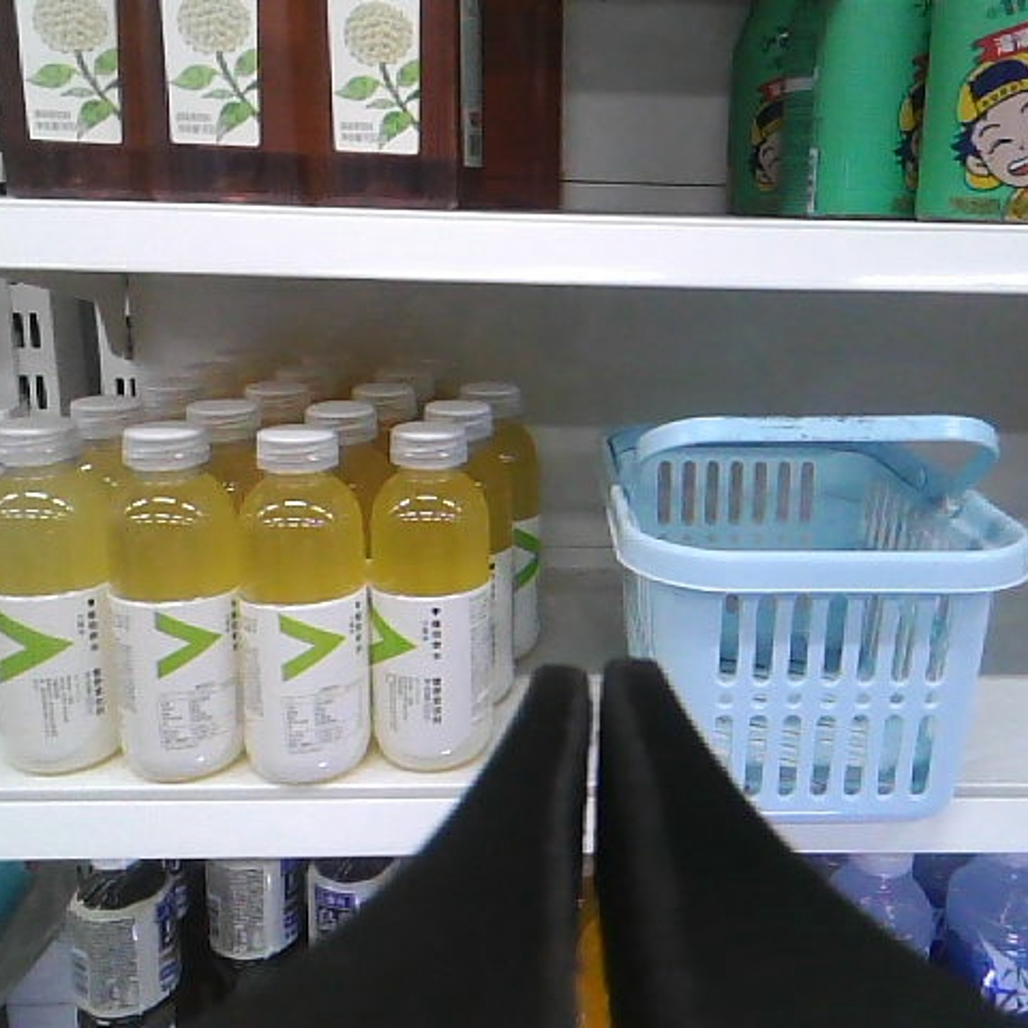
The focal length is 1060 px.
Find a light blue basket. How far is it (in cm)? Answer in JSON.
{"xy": [817, 568], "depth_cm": 46.8}
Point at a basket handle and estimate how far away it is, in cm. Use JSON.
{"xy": [868, 433], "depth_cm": 48.3}
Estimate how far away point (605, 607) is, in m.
0.808
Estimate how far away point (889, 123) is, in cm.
54.6
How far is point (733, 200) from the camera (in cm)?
74.5
